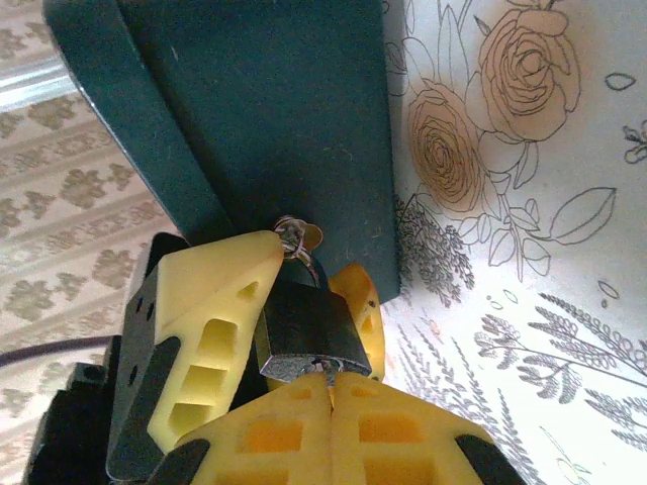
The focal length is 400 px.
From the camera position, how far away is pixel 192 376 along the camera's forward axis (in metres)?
0.103

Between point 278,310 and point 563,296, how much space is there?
71 millimetres

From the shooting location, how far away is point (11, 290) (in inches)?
24.58

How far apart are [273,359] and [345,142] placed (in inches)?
2.83

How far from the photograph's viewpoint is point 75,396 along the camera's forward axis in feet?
0.422

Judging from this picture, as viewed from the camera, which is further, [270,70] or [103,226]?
[103,226]

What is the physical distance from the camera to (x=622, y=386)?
0.085m

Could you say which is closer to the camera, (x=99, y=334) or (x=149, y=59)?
(x=149, y=59)

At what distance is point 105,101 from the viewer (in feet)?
0.294

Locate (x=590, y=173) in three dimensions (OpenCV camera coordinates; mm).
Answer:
(49, -13, 73)

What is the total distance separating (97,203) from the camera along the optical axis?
25.67 inches

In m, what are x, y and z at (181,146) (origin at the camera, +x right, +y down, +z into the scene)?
(-0.038, -0.025, 0.104)

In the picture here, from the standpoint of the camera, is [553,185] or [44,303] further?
[44,303]

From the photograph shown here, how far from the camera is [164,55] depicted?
0.091 metres

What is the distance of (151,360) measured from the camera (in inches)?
3.79

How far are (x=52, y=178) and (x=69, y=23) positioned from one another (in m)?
0.692

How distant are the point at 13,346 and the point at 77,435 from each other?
0.664 meters

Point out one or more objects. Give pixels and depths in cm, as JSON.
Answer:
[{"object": "box", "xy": [263, 122], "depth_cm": 11.2}]
